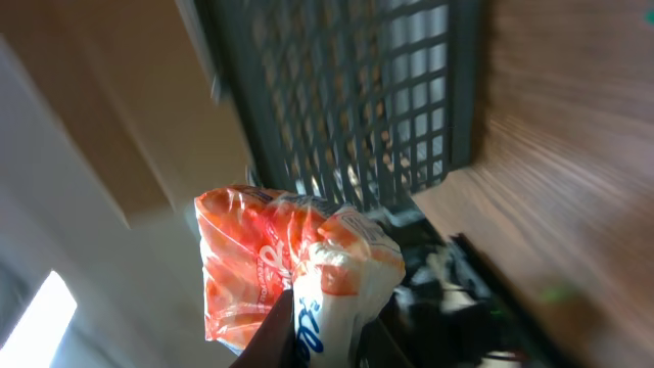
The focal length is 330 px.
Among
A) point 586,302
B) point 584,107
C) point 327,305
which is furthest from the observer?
point 586,302

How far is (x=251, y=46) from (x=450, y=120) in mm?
248

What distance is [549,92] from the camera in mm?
289

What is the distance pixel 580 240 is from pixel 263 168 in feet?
1.012

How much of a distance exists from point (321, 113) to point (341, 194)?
10.8 centimetres

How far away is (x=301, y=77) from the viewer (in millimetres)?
317

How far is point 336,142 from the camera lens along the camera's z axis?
367 millimetres

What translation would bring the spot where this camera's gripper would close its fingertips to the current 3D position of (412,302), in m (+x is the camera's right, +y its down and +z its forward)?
(0.116, 0.121, 0.337)

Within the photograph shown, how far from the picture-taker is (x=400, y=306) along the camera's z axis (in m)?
0.400

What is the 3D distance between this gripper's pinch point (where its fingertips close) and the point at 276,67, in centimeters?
25.7

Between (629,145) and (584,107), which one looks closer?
(629,145)

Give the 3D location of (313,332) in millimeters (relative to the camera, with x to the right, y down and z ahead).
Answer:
(-2, 32, 70)

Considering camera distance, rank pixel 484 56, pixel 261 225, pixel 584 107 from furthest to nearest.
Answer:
pixel 484 56 > pixel 584 107 > pixel 261 225

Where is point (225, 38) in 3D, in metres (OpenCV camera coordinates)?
(-0.083, -0.122, 0.279)

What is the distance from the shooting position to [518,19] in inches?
11.91

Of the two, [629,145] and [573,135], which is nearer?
[629,145]

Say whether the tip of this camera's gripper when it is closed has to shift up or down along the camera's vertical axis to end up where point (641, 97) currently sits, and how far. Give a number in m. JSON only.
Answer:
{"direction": "up", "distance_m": 0.091}

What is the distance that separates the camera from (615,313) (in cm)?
28.0

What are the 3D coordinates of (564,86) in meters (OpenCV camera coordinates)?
(0.200, -0.080, 0.272)

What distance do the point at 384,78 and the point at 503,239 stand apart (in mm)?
254

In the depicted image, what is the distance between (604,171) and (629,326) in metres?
0.132

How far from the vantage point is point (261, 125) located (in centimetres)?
32.5

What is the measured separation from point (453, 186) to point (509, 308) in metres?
0.185

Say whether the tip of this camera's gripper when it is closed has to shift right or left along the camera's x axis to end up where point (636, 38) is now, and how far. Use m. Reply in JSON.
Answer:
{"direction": "right", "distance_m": 0.201}

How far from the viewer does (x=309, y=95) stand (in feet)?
1.079

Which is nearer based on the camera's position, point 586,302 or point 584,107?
point 584,107

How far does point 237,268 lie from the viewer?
0.381ft
